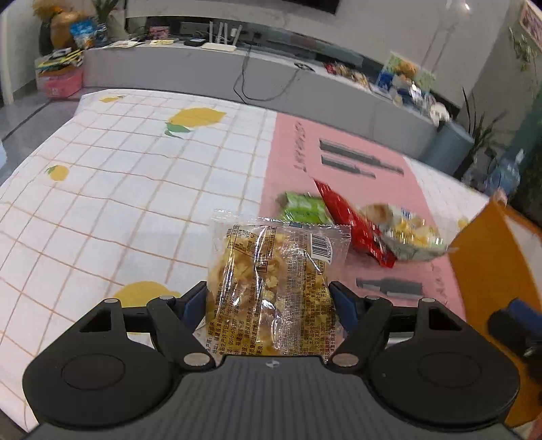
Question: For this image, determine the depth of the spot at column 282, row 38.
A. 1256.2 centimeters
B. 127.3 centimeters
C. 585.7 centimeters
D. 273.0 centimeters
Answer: B

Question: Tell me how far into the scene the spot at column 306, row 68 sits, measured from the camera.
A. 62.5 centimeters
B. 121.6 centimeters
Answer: B

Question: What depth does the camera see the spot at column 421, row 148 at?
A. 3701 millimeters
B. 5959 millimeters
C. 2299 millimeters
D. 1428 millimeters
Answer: D

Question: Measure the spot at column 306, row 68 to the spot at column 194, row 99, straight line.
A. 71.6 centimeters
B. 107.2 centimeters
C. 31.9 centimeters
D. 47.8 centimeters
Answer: B

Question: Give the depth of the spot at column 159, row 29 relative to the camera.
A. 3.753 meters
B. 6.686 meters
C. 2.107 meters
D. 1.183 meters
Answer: D

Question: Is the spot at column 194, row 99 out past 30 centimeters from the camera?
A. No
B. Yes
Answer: B

